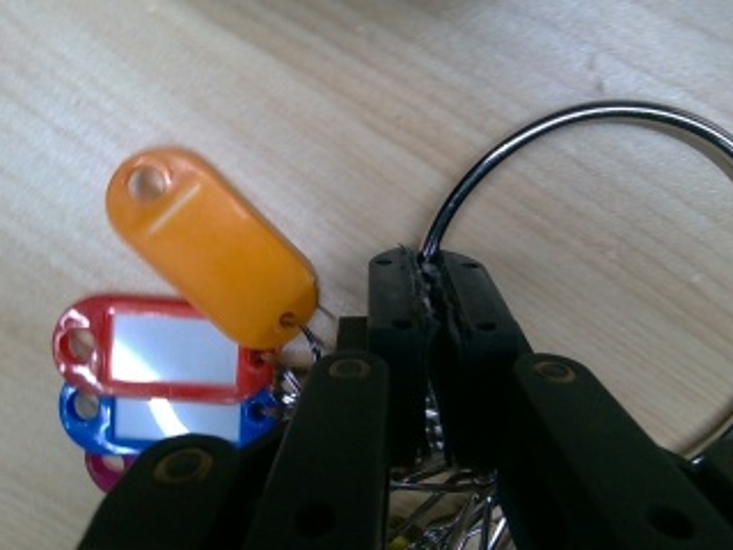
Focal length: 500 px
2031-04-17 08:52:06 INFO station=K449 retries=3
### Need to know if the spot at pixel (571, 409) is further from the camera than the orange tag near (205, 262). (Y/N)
N

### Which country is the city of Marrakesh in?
Marrakesh is in Morocco.

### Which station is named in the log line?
K449

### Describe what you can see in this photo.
A black two-fingered gripper is pinching a large shiny metal ring above a pale wood-grain surface. Several plastic tags in orange, red, blue and a pinkish purple lie to the left, with small metal links near them. More thin metal rings or links are visible between the gripper's arms.

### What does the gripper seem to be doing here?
It seems to be grasping a metal ring with coloured tags, perhaps to pick it up.

